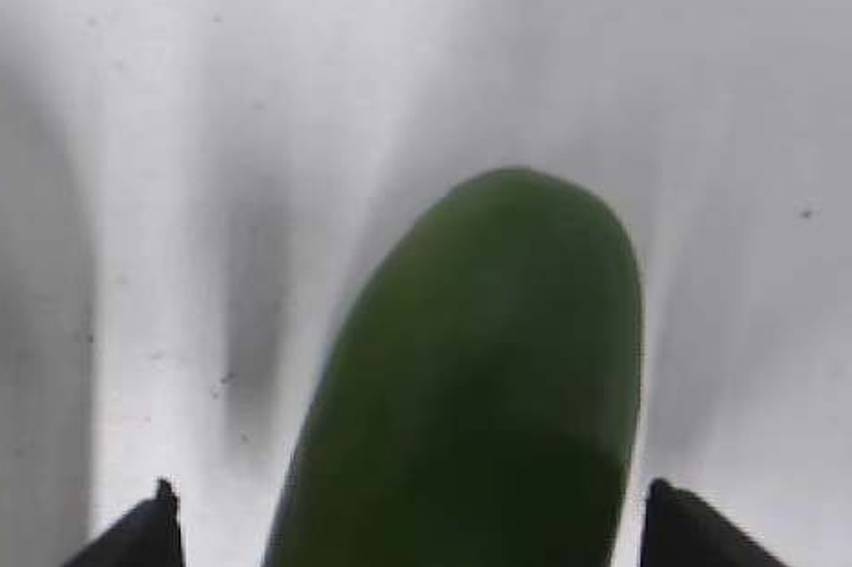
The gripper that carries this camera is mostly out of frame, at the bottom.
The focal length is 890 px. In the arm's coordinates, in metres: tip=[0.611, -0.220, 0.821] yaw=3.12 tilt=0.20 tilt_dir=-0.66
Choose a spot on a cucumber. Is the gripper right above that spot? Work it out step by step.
Cucumber: pixel (442, 547)
Going straight down, the gripper lands at: (409, 555)
Error right in the picture ≈ 0.005 m
Error up in the picture ≈ 0.004 m
Picture right, in the arm's axes = (cos(yaw), sin(yaw)) = (cos(3.12), sin(3.12)) = (-1.000, 0.022)
Picture up, in the arm's axes = (-sin(yaw), cos(yaw)) = (-0.022, -1.000)
Move = error right × picture right + error up × picture up = 0.005 × (-1.000, 0.022) + 0.004 × (-0.022, -1.000) = (-0.005, -0.004) m
Target = tip + move = (0.611, -0.220) + (-0.005, -0.004) = (0.606, -0.224) m
Length of the move = √((-0.005)² + (-0.004)²) = 0.006 m
Lined up (within 0.02 m)? 0.006 < 0.02, so yes
